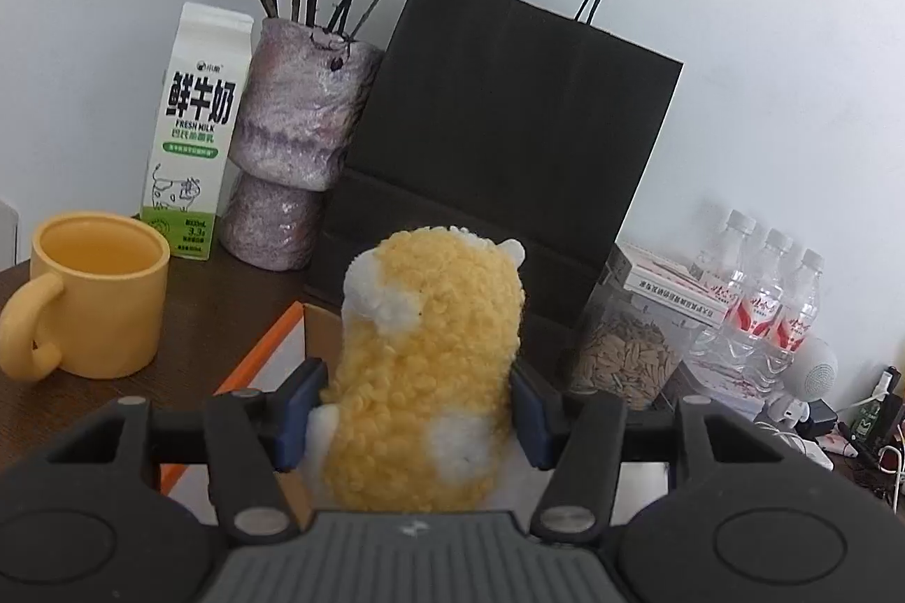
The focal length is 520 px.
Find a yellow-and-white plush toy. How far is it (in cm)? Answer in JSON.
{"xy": [409, 427], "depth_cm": 11.8}
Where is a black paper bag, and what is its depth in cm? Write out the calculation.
Location: (510, 118)
Opposite edges: (358, 124), (621, 223)
Size in the image = √((621 − 358)² + (223 − 124)²) = 281 px
Actual size ≈ 25.1 cm
Depth = focal length × actual size / size in the image = 520 × 25.1 / 281 = 46.4 cm
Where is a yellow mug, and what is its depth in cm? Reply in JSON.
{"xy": [87, 314], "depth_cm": 25.9}
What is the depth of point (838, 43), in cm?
45.1
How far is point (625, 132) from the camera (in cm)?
42.1
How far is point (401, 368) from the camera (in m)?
0.12
